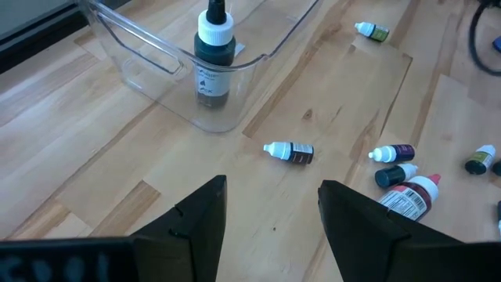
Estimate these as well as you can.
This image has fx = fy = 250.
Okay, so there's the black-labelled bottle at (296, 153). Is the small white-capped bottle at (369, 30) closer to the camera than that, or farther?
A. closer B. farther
B
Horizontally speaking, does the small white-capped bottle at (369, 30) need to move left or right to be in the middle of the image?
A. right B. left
B
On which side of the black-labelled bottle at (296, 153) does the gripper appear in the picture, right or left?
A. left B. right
A
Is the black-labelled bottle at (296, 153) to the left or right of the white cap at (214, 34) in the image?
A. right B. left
A
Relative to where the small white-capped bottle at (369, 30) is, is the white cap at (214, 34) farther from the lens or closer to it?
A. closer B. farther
A
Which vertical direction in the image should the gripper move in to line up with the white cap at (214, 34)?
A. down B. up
B
